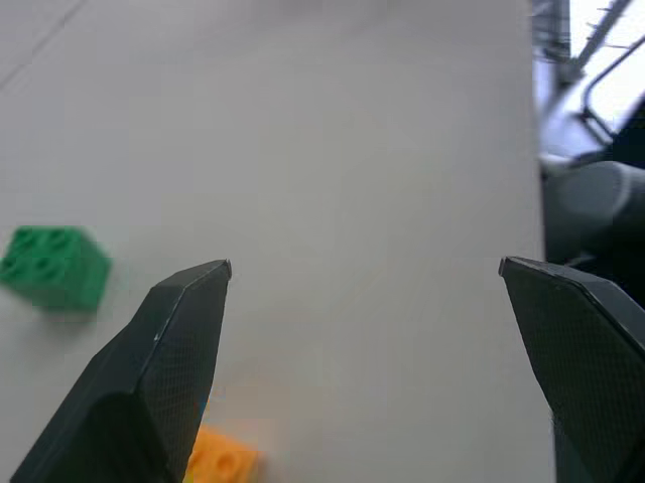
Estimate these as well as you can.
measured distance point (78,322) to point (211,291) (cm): 14.9
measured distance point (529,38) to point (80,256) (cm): 35.5
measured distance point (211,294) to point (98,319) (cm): 14.3
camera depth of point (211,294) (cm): 8.8
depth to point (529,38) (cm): 31.7
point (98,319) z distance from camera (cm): 19.7
